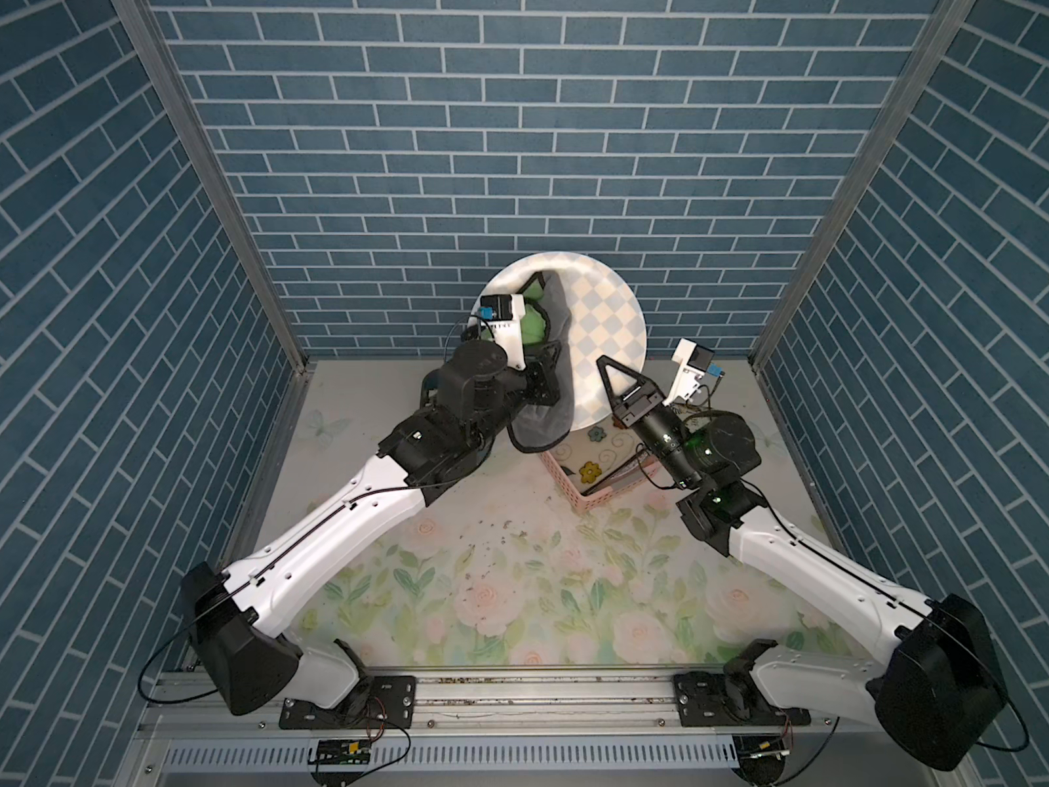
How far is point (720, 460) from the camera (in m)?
0.535
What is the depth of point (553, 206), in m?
0.952
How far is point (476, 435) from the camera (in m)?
0.532
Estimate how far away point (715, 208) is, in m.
0.958
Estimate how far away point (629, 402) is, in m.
0.630
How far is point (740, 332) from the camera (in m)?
1.215
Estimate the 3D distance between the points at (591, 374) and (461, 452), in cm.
25.2
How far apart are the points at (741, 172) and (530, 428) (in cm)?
66.5
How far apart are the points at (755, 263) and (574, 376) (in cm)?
65.4
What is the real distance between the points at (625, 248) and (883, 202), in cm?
45.6
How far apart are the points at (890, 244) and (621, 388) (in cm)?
60.4
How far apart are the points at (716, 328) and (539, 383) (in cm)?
81.5
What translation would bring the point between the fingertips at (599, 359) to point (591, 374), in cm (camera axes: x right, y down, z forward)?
-1.1, 2.1, 0.5
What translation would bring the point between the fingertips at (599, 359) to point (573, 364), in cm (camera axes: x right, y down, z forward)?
-3.4, 0.8, 0.7
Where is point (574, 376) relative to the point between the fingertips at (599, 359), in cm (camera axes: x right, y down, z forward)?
-3.4, 2.3, 0.7
